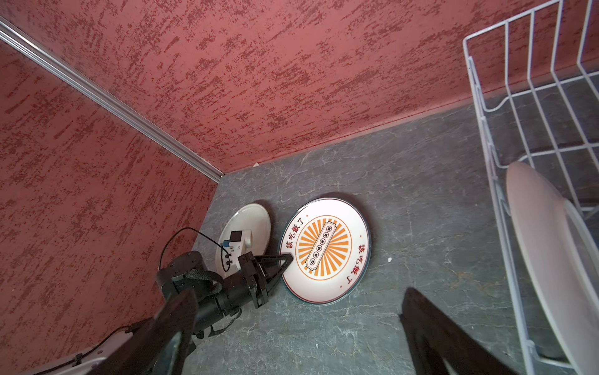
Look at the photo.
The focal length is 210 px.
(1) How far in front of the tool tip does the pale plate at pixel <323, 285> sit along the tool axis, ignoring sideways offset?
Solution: The pale plate at pixel <323, 285>: 20.5 centimeters.
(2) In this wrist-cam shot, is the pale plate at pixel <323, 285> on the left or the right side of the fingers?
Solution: right
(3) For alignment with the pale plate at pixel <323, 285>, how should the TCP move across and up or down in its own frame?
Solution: It's 5.4 centimeters to the right and 24.6 centimeters down.
